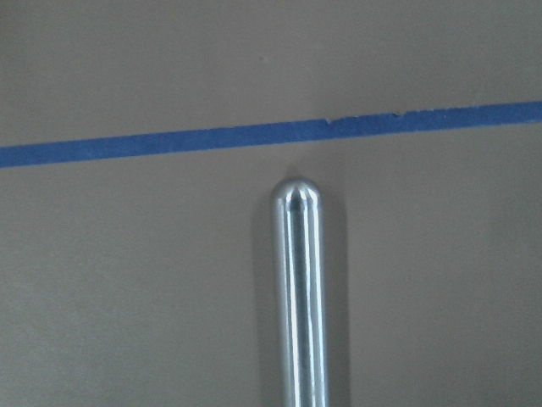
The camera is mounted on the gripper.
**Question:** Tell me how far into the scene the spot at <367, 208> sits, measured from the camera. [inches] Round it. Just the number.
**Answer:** 8

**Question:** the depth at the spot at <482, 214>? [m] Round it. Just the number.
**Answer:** 0.19

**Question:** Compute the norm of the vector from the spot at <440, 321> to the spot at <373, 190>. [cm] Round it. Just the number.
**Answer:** 8

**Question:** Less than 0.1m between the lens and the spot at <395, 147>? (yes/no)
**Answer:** No.

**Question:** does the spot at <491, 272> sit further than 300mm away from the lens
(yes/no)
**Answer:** No.

